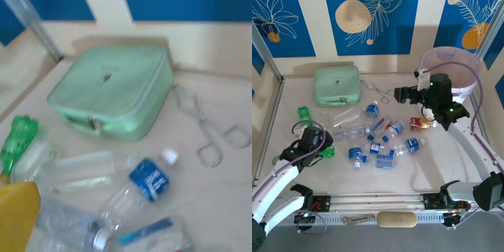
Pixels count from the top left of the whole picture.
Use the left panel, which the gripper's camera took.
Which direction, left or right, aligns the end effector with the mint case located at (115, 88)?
The lateral correction needed for the mint case located at (115, 88) is to the left.
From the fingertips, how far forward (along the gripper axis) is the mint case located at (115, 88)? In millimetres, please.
The along-axis distance from the fingertips to the mint case located at (115, 88) works out to 396 millimetres.
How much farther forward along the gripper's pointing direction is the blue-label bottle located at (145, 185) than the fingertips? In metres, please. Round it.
Moving straight along its axis, the tool tip reaches the level of the blue-label bottle located at (145, 185) after 0.21 metres.
